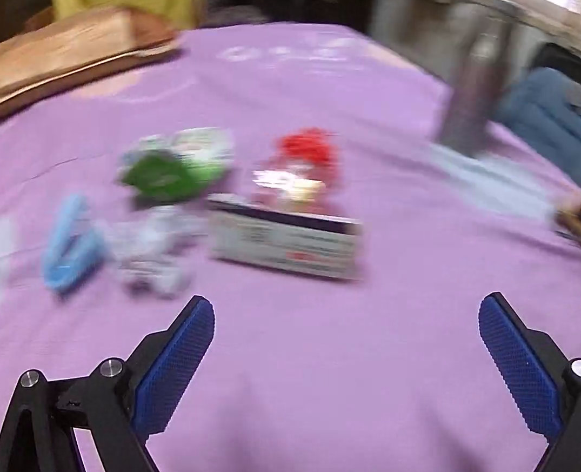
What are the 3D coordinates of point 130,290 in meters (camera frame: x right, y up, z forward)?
(-0.122, -0.042, 0.228)

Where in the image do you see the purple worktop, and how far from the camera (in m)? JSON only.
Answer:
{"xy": [347, 400], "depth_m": 0.185}

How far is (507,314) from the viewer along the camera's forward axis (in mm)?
86

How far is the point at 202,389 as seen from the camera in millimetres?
186

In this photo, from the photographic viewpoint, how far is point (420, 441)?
0.162 metres

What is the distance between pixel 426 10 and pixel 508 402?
5.532ft

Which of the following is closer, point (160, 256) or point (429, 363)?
point (429, 363)

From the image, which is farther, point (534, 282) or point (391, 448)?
point (534, 282)

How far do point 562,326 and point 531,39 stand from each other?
3.895 ft

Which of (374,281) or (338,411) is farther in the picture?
(374,281)

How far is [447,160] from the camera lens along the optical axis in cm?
35.3

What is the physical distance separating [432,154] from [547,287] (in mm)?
205

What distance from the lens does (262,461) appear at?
158 millimetres

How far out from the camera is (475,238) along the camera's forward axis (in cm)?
27.7

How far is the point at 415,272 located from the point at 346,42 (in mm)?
613

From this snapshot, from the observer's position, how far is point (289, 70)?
51.6 cm

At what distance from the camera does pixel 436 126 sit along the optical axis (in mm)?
418

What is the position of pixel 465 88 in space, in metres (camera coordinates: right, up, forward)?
(0.201, 0.171, 0.321)
